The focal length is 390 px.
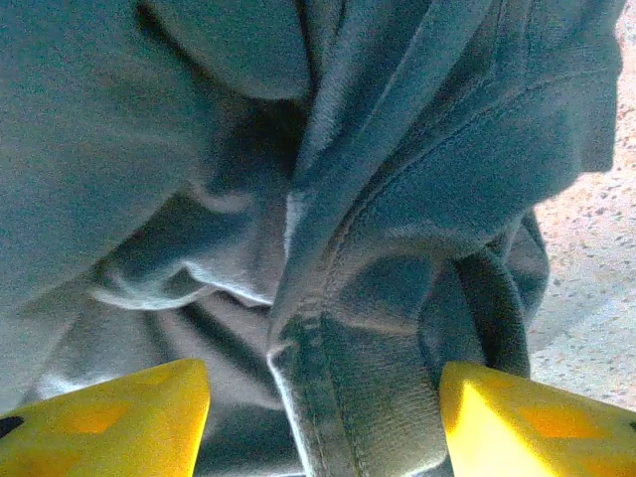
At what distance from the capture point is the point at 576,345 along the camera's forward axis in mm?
191

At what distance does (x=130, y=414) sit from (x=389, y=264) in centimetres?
5.8

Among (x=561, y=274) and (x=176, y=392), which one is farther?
(x=561, y=274)

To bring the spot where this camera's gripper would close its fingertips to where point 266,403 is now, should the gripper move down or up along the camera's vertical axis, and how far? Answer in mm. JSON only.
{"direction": "down", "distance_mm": 28}

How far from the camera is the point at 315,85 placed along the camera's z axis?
0.282 feet

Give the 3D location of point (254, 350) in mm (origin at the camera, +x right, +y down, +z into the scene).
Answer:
(-23, 42, 143)

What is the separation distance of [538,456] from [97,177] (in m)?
0.088

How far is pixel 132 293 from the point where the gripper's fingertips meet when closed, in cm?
5.3

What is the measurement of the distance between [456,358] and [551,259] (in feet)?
0.338

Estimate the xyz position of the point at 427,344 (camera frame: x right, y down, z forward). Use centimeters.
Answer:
(2.6, 2.5, 9.2)

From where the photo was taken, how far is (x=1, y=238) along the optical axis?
0.079 metres

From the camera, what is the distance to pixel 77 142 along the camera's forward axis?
0.070 m

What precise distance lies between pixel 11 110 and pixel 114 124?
0.016m

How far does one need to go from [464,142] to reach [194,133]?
5.7 centimetres

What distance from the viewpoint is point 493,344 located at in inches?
3.70

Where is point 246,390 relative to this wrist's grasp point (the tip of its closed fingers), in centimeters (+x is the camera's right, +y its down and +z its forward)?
(-2.7, 2.2, 4.9)

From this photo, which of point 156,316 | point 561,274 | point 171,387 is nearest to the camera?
point 171,387

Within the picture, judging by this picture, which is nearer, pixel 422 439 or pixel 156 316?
pixel 422 439

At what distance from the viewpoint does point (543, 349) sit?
0.189m

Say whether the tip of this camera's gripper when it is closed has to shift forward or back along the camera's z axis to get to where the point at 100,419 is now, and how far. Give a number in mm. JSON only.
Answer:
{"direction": "back", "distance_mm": 22}

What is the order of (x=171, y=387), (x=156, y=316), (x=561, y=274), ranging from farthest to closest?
(x=561, y=274) → (x=156, y=316) → (x=171, y=387)

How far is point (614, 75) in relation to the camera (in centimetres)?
9.7

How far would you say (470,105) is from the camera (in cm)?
8.5

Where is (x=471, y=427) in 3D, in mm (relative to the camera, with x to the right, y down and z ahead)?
(30, 37, 75)

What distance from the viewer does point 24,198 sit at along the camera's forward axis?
0.076m

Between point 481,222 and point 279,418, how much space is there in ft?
0.357

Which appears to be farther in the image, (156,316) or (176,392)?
(156,316)
